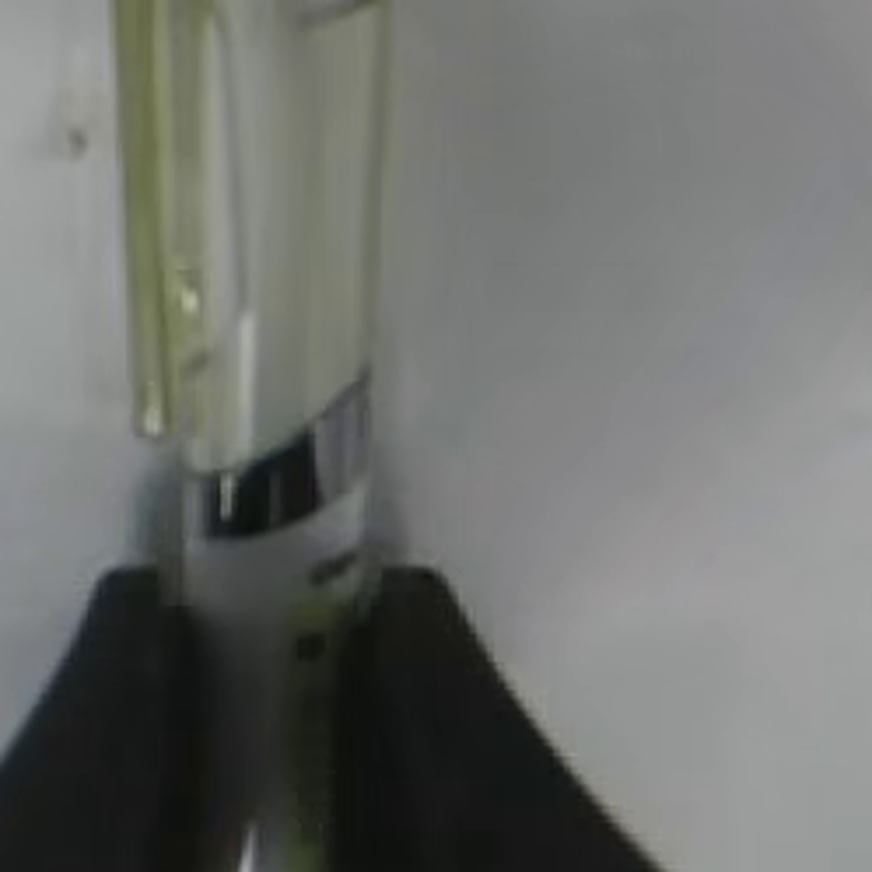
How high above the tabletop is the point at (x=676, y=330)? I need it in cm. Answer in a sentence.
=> Its height is 0.0 centimetres.
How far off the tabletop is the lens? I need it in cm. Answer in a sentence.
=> It's 10.0 centimetres up.
